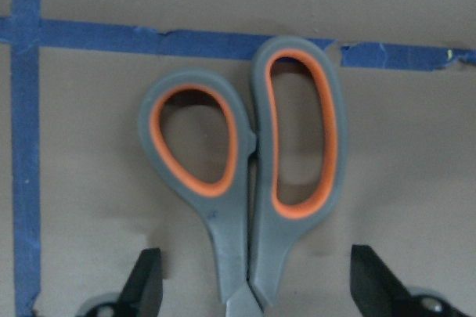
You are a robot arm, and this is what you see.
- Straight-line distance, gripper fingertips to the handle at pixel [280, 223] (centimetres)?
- About 3 centimetres from the handle at pixel [280, 223].
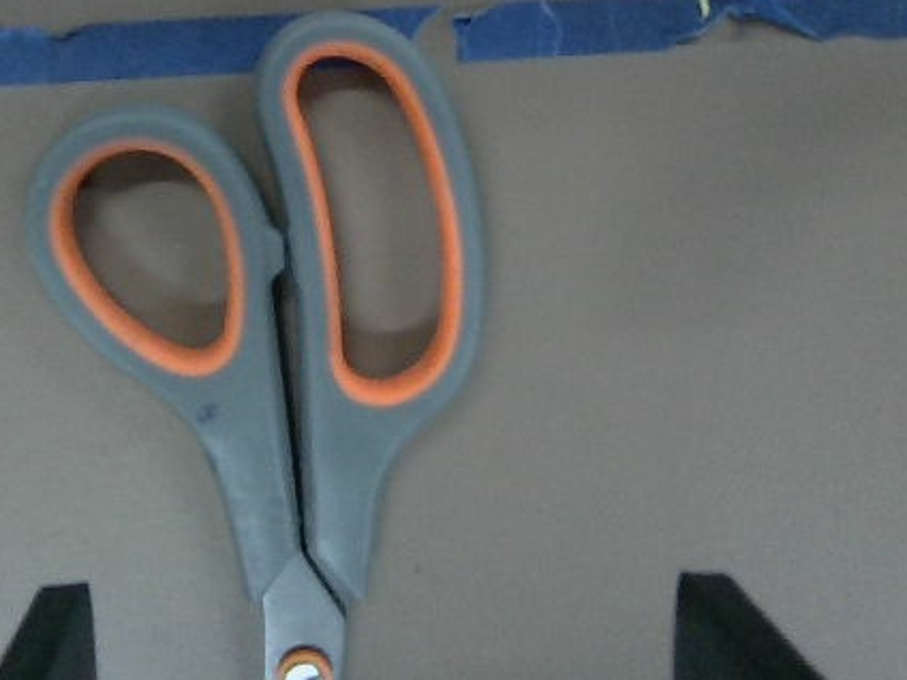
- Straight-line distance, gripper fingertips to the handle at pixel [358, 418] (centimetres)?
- About 3 centimetres from the handle at pixel [358, 418].
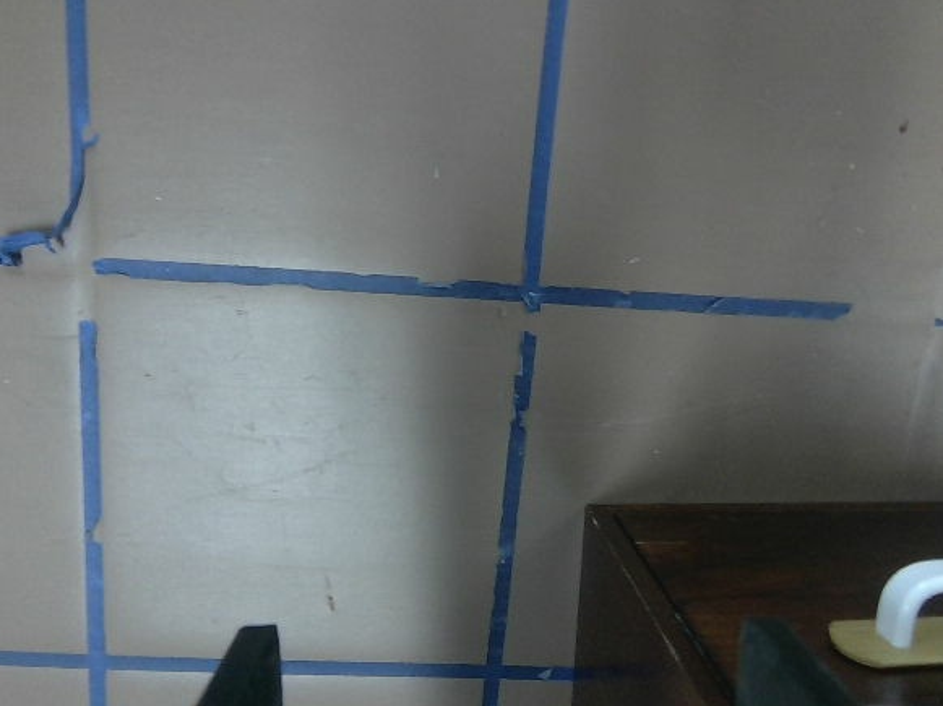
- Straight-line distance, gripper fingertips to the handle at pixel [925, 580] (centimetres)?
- About 22 centimetres from the handle at pixel [925, 580].
